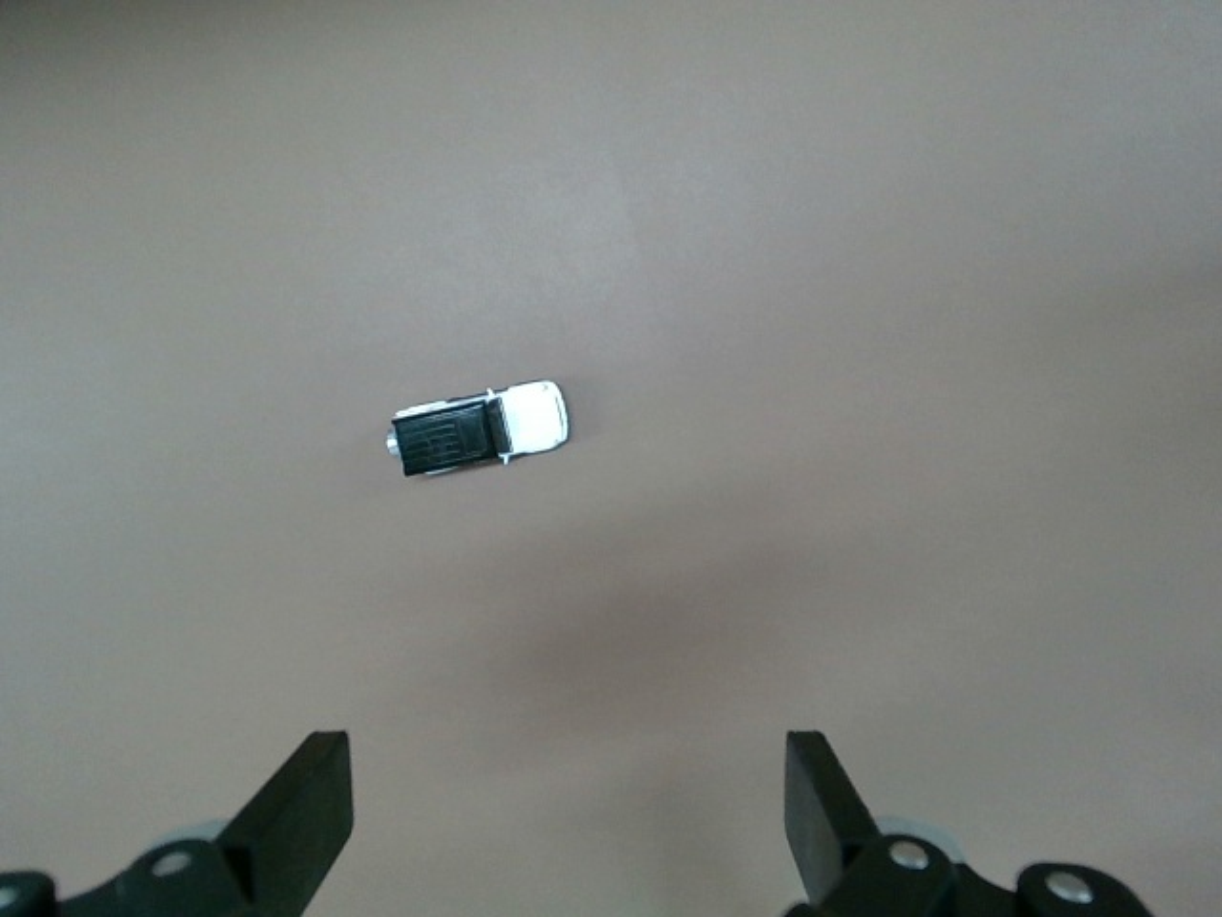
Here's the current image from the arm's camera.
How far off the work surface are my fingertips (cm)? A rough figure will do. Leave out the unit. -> 42
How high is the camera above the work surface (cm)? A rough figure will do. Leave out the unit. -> 57
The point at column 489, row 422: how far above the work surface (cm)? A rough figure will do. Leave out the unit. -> 4
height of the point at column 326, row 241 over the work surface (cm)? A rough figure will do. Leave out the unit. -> 0
